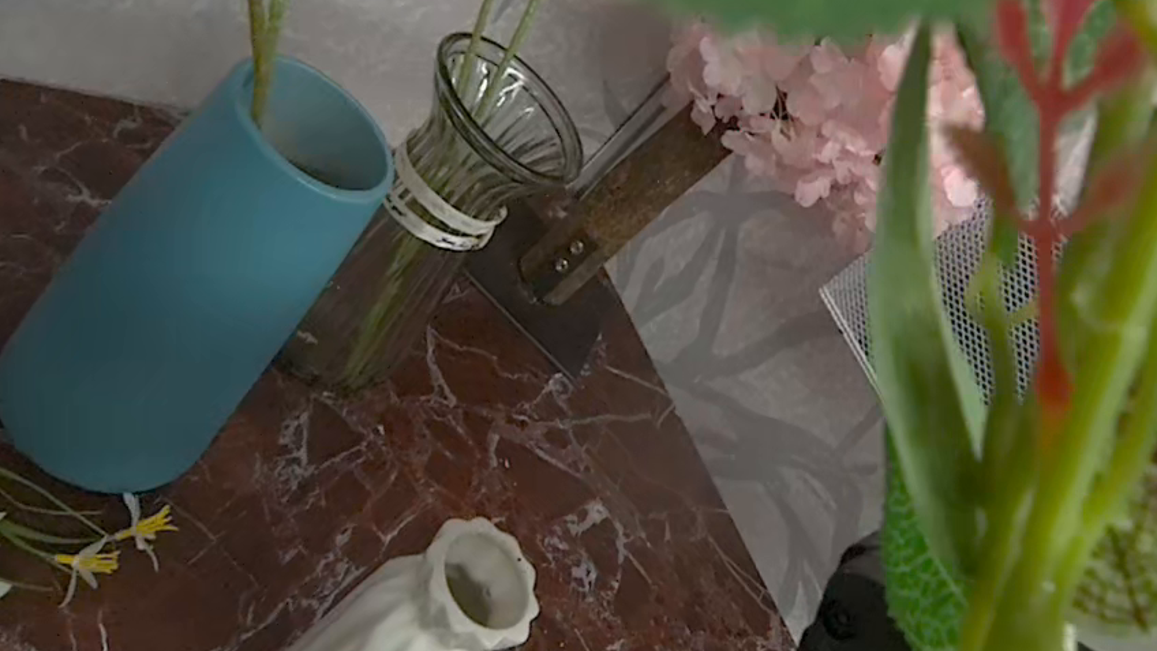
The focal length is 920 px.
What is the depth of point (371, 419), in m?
0.605
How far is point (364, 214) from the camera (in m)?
0.382
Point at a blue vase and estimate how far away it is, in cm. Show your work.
Position in the image: (158, 325)
Endpoints: (49, 472), (336, 85)
Apparent size = sqrt((336 - 49)**2 + (472 - 85)**2) = 482 px
Actual size ~ 22.0 cm
Depth = focal length * actual size / apparent size = 920 * 22.0 / 482 = 42.0 cm
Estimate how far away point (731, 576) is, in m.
0.814
